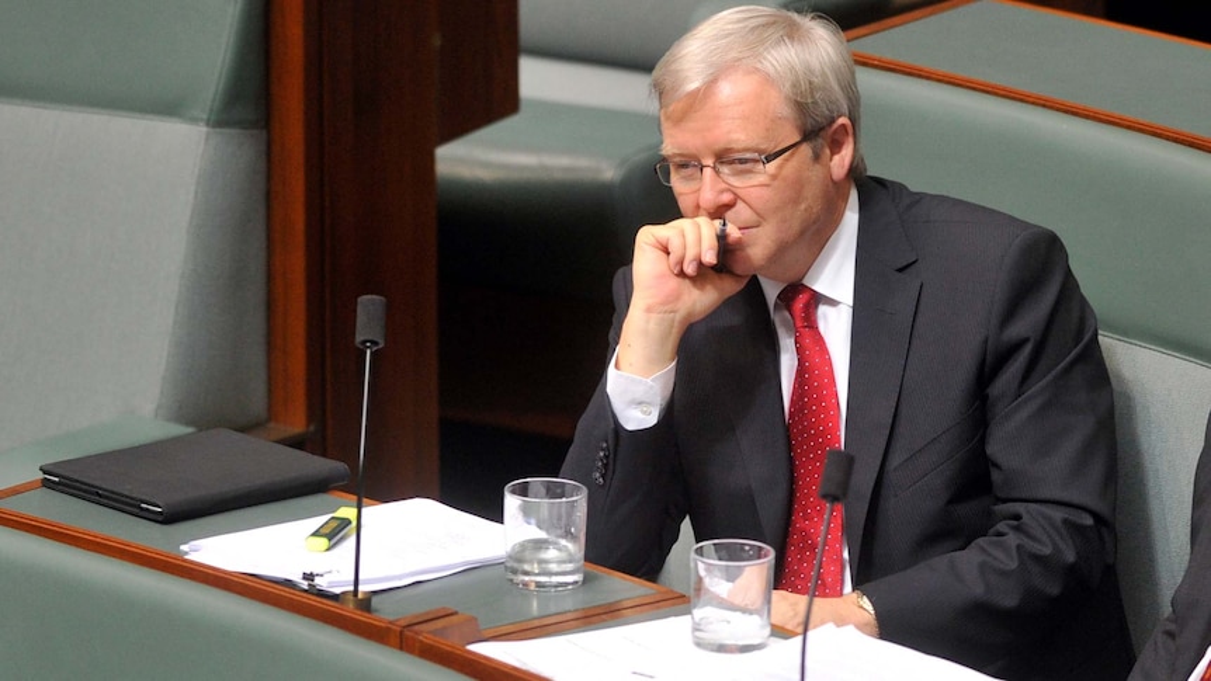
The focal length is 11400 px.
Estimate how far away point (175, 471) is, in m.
10.174
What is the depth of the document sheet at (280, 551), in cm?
997.4
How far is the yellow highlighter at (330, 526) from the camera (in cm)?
998.9
